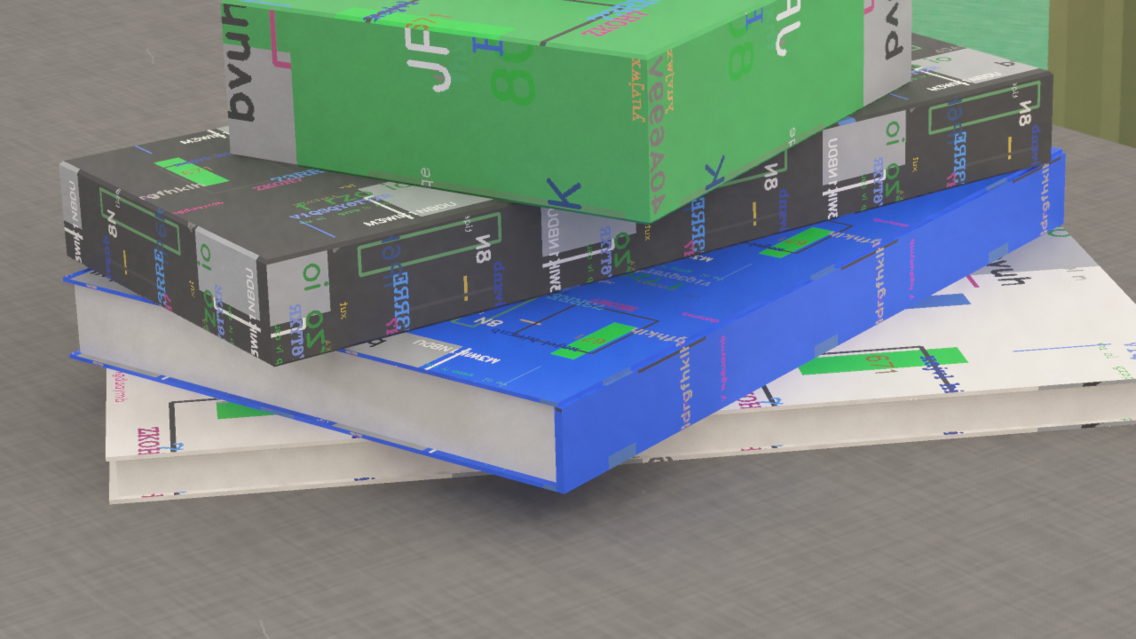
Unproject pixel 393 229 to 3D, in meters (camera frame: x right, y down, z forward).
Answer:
(-0.037, -0.019, 0.648)

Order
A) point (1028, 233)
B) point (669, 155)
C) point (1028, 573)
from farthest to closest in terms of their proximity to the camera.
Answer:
point (1028, 233) → point (669, 155) → point (1028, 573)

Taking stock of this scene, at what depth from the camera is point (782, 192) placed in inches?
27.93

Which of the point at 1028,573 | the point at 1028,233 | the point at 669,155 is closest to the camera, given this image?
the point at 1028,573

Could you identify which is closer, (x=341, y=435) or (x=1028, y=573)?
(x=1028, y=573)

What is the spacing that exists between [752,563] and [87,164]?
19.0 centimetres

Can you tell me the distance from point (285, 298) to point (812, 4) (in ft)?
0.473

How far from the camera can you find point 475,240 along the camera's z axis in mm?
660

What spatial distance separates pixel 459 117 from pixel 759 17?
7.0 centimetres

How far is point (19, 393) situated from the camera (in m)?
0.715

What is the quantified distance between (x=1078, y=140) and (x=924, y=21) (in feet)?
10.572

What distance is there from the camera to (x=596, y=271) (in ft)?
2.240

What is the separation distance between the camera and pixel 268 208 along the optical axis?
664 millimetres

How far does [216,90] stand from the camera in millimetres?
961

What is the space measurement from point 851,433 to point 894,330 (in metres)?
0.045

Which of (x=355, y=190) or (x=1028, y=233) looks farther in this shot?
(x=1028, y=233)

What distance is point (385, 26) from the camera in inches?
26.23

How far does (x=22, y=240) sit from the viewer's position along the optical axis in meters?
0.823

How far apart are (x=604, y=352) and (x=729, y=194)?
0.074 meters

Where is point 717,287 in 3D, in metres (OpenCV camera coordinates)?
(0.033, -0.007, 0.679)

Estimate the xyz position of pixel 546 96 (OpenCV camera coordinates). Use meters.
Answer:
(-0.005, -0.047, 0.649)

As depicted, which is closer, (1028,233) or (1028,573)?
(1028,573)

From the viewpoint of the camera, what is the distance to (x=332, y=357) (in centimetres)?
65.4
